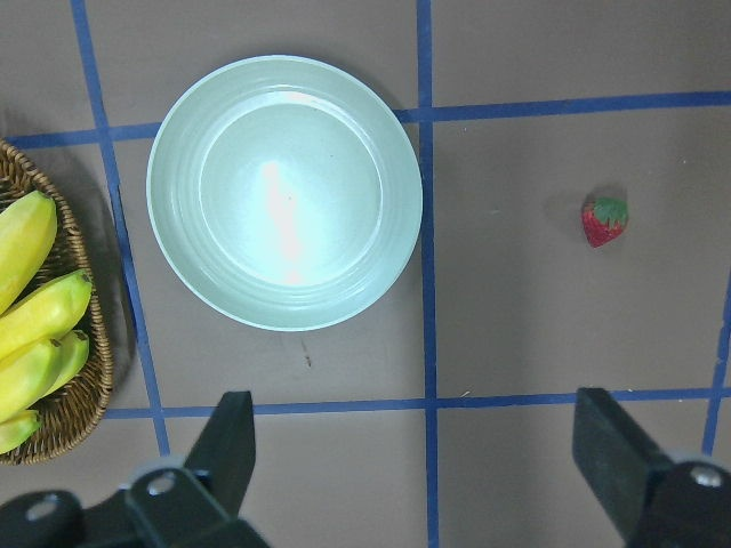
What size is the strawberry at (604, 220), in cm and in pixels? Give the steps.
True size ≈ 3.1 cm
Endpoints: (584, 226), (627, 214)
Apparent size = √((627 - 584)² + (226 - 214)²) = 45 px
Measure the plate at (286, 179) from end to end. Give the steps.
True size ≈ 19.5 cm
Endpoints: (284, 56), (284, 330)
Apparent size = 330 - 56 = 274 px
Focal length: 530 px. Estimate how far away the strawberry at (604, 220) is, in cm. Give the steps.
Distance from the camera = focal length × true size / apparent size = 530 × 3.1 / 45 = 36.5 cm
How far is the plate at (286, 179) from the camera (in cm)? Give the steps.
Distance from the camera = focal length × true size / apparent size = 530 × 19.5 / 274 = 37.7 cm
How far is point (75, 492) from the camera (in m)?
0.491
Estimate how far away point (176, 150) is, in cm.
37.6
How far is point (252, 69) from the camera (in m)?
0.356
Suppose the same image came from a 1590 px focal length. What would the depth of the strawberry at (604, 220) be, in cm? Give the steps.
Distance from the camera = focal length × true size / apparent size = 1590 × 3.1 / 45 = 109.5 cm
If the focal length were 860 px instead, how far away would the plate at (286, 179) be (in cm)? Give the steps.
Distance from the camera = focal length × true size / apparent size = 860 × 19.5 / 274 = 61.2 cm
